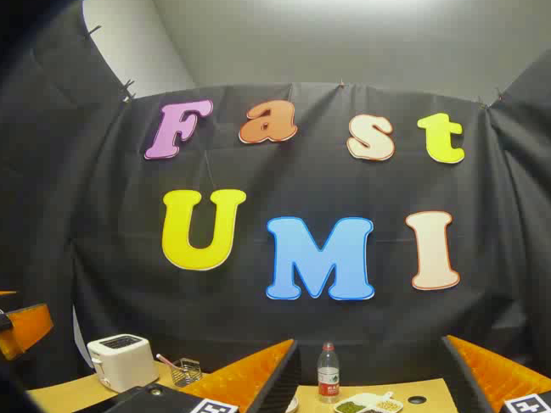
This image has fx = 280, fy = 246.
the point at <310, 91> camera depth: 109 cm
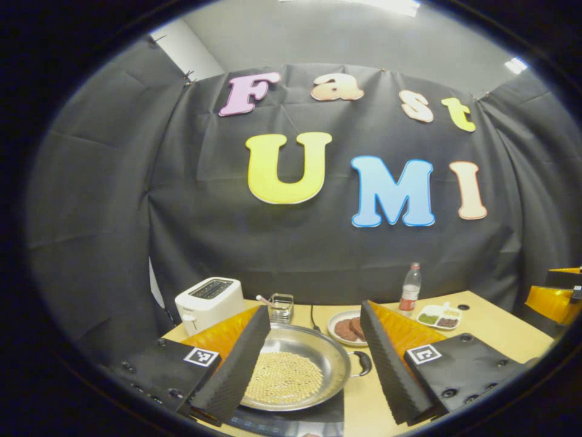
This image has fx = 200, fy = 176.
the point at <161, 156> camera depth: 82 cm
